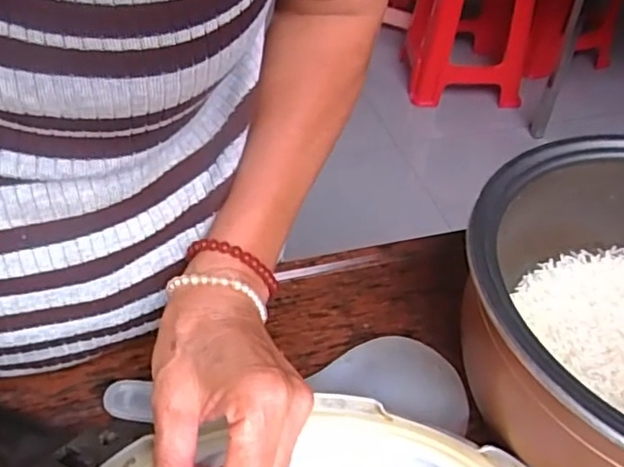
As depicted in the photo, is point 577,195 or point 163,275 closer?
point 163,275

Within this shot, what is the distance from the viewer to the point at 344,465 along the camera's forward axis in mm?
309

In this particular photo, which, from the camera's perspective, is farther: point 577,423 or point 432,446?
point 432,446

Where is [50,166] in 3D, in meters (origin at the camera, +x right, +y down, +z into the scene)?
(-0.108, -0.028, 0.246)

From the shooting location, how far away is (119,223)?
0.287 m

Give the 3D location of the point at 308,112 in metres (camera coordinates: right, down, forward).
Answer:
(-0.003, -0.067, 0.332)

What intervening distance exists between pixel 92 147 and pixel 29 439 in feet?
0.513

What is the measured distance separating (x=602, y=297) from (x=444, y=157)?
1.536 metres

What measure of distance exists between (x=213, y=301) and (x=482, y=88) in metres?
1.758

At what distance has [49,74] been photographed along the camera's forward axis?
21.3 cm

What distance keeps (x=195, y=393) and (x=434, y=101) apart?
1742mm

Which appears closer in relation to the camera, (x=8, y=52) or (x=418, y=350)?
(x=8, y=52)

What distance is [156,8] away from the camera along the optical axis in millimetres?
203

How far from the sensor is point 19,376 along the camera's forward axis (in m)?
0.340

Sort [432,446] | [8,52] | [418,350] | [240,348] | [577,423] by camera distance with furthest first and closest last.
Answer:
[418,350]
[432,446]
[240,348]
[577,423]
[8,52]

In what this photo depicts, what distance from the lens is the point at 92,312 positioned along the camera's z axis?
302mm

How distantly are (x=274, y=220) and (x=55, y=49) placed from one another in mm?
145

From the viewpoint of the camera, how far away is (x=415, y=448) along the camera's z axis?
30.4 cm

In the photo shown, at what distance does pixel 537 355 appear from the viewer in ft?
0.765

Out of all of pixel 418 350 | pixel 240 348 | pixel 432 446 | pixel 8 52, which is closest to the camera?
pixel 8 52

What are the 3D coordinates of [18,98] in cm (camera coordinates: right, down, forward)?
(-10.8, -5.0, 21.9)

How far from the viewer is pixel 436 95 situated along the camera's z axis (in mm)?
1879

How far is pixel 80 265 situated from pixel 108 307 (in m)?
0.032
